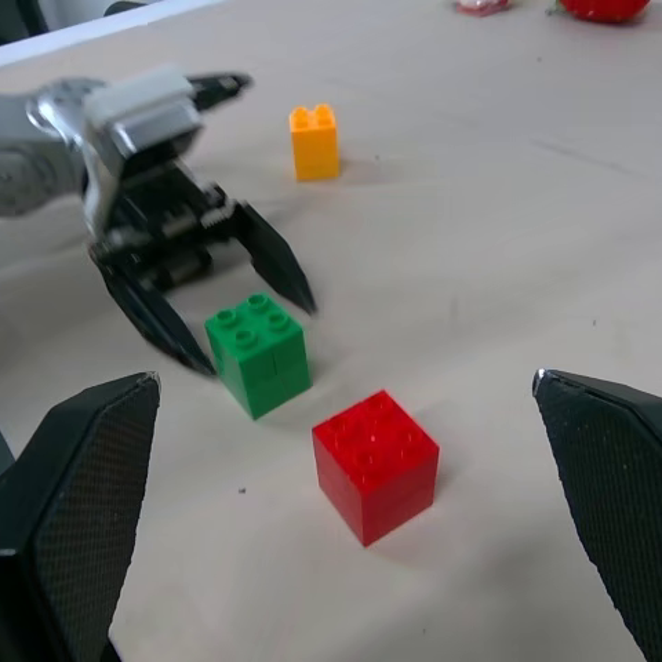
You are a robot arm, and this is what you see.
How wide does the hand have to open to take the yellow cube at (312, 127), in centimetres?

2.9 centimetres

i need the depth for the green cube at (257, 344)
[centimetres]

21.6 centimetres

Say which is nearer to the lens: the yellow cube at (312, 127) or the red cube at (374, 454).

the red cube

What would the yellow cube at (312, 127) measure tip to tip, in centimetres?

4.8 centimetres

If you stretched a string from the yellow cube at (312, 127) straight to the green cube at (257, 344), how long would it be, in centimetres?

20.0 centimetres

